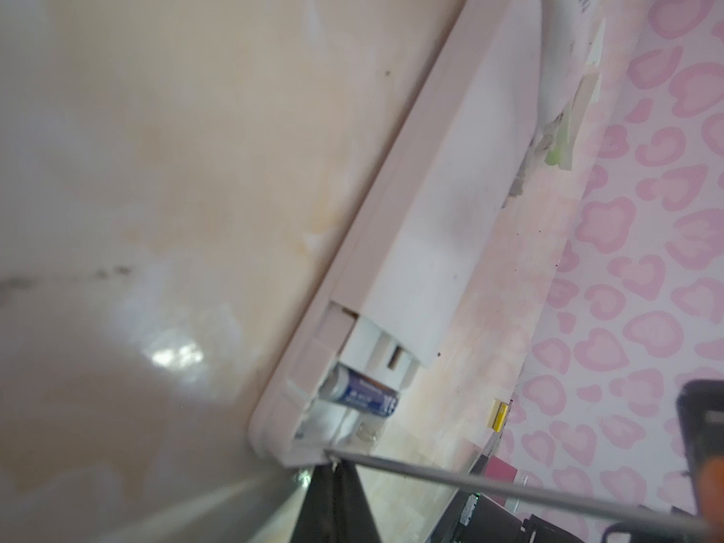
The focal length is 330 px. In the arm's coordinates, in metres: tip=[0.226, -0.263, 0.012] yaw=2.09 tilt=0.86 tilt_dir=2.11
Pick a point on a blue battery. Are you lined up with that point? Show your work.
Blue battery: at (348, 388)
Where the gripper would land if lowered vertically: (310, 463)
Gap right in the image ≈ -0.001 m
Gap up in the image ≈ 0.035 m
Image right, in the arm's axes = (cos(yaw), sin(yaw)) = (cos(2.09), sin(2.09)) = (-0.496, 0.868)
Image up, in the arm's axes = (-sin(yaw), cos(yaw)) = (-0.868, -0.496)
Move = gap right × image right + gap up × image up = -0.001 × (-0.496, 0.868) + 0.035 × (-0.868, -0.496) = (-0.030, -0.018) m
Target = tip + move = (0.226, -0.263) + (-0.030, -0.018) = (0.196, -0.281) m
Length of the move = √((-0.030)² + (-0.018)²) = 0.035 m
Lined up (within 0.02 m)? 0.035 ≥ 0.02, so no
